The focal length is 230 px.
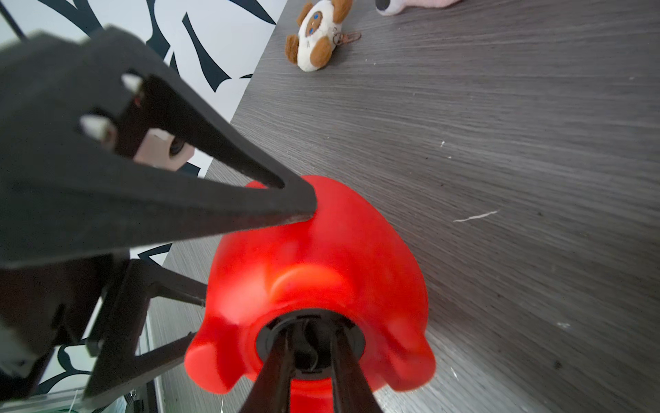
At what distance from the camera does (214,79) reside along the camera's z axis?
0.464 m

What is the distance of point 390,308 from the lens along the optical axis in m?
0.083

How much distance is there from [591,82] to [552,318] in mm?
122

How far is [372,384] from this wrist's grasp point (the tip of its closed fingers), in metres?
0.031

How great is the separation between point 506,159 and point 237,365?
179 millimetres

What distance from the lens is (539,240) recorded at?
12.4cm

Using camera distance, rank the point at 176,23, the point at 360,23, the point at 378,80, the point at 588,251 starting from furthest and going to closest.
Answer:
1. the point at 176,23
2. the point at 360,23
3. the point at 378,80
4. the point at 588,251

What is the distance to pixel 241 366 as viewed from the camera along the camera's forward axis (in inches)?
3.63

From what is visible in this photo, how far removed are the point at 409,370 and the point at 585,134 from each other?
0.148 metres

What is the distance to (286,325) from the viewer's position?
8.3 cm

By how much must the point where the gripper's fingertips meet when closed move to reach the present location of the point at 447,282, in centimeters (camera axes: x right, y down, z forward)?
(8.0, -0.7, 5.0)

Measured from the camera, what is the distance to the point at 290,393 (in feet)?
0.206

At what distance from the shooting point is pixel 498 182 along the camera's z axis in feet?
0.468

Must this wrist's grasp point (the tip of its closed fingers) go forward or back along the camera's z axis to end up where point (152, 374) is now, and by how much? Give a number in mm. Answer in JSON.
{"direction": "forward", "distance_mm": 20}

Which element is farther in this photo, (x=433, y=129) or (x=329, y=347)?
(x=433, y=129)

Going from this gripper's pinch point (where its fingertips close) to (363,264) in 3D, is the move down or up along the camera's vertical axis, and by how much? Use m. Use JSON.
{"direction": "up", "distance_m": 0.032}

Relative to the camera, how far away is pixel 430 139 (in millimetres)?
179

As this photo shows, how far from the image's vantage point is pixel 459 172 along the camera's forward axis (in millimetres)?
159

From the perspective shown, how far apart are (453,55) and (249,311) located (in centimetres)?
22.5

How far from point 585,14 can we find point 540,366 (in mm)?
188

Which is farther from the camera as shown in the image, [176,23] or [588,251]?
[176,23]

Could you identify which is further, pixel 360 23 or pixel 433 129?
pixel 360 23

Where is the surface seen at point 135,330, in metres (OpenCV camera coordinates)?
(-0.096, 0.060, 0.120)

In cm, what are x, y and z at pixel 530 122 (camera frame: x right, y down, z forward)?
(12.9, -4.9, 14.1)

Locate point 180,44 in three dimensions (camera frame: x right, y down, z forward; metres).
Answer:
(-0.248, -0.274, 0.413)

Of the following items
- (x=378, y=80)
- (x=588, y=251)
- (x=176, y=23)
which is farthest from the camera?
(x=176, y=23)

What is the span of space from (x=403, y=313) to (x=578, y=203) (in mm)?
114
